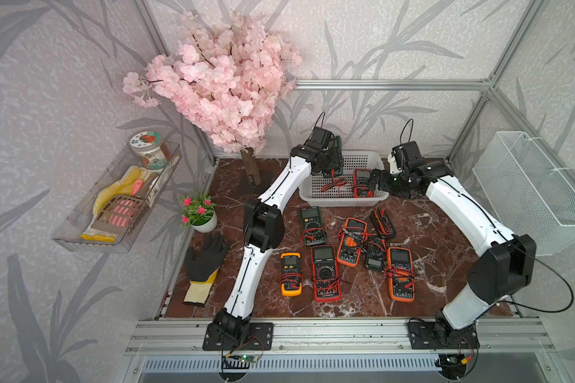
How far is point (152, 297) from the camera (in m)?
0.846
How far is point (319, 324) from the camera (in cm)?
78.6
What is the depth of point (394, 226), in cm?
98.6
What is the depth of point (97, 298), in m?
0.644
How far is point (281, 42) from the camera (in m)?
0.737
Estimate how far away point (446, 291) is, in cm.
83.5
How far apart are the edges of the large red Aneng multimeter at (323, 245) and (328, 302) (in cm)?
18.8
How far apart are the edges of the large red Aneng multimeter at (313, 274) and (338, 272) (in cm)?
8.5
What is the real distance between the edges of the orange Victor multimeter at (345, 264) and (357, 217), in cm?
17.7
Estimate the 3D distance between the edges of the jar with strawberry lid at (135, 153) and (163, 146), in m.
0.074
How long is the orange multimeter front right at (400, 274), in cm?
17.8
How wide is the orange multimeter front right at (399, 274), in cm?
9.9
